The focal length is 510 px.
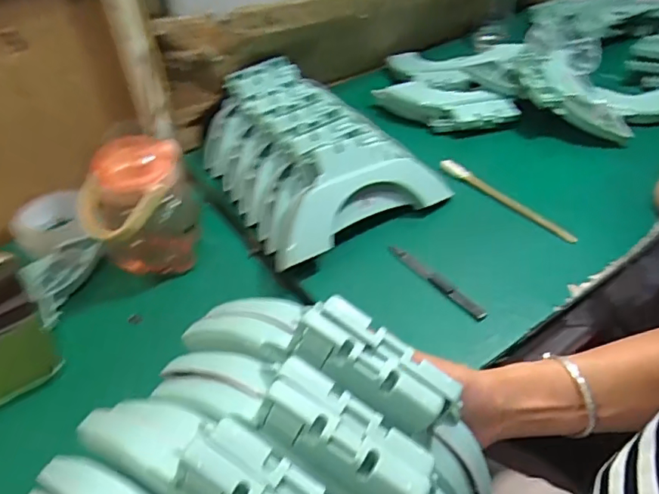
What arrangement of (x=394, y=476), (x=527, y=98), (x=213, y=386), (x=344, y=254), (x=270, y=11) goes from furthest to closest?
(x=527, y=98) > (x=270, y=11) > (x=344, y=254) > (x=213, y=386) > (x=394, y=476)

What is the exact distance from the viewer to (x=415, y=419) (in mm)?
309

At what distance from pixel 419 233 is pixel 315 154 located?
0.169 metres

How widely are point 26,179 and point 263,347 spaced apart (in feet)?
1.565

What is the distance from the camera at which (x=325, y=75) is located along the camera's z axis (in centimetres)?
89.6

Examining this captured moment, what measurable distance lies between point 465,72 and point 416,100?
94 millimetres

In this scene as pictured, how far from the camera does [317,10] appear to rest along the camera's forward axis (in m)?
0.687

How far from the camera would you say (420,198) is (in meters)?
0.655

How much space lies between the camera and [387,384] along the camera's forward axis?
307 millimetres

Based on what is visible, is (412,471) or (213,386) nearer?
(412,471)

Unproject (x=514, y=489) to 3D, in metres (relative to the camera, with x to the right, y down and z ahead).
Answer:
(0.230, 0.303, 0.641)

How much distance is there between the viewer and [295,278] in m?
0.584

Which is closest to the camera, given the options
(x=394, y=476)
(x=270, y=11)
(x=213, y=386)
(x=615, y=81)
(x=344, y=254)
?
(x=394, y=476)

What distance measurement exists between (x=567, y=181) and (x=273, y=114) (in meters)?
0.448

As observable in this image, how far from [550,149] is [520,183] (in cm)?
6.6

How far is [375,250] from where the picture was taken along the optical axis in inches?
24.05

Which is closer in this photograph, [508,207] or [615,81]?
[508,207]

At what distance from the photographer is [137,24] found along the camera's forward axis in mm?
569

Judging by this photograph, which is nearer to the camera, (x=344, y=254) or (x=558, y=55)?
(x=344, y=254)

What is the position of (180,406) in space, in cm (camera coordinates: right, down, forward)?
(-9.1, 9.8, 31.4)

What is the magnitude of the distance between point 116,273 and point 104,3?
11.46 inches

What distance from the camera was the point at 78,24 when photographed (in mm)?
556

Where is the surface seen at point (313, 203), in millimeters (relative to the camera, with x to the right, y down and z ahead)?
(-19, -51, 600)
